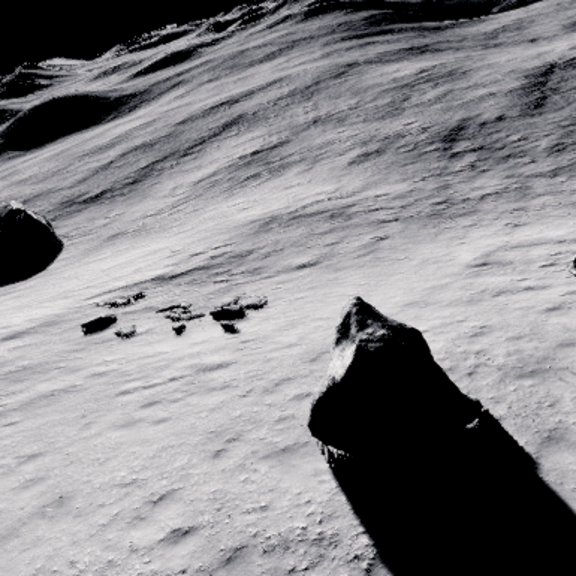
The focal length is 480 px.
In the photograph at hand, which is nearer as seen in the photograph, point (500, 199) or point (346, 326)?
point (346, 326)

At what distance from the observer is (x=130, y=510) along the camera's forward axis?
27.6ft

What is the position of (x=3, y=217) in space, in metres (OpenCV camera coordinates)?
(-26.48, -6.29, 48.39)

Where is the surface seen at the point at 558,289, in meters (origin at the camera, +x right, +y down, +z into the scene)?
(8.89, 0.06, 15.09)

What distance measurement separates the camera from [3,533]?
8.58 metres

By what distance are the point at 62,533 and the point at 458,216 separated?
914 inches

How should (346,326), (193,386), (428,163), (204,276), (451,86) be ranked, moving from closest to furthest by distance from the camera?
(346,326) → (193,386) → (204,276) → (428,163) → (451,86)

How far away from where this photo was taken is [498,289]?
15.9 metres

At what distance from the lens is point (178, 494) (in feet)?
28.0

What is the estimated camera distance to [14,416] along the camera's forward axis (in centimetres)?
1302

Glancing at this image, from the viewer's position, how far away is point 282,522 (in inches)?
291

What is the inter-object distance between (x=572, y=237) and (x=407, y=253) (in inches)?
280

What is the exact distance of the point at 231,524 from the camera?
7569mm

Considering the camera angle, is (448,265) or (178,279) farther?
(178,279)

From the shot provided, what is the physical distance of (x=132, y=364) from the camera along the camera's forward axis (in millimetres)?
14965

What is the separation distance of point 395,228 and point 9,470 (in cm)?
2018

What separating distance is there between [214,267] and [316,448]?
17903 mm

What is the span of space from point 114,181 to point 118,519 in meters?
67.3

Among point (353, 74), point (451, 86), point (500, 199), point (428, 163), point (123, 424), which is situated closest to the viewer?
point (123, 424)

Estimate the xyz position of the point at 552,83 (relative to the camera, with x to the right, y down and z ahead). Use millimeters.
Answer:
(25347, -19337, 46131)

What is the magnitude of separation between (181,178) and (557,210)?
147 feet

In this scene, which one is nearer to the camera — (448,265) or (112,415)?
(112,415)

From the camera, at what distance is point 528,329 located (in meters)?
12.5
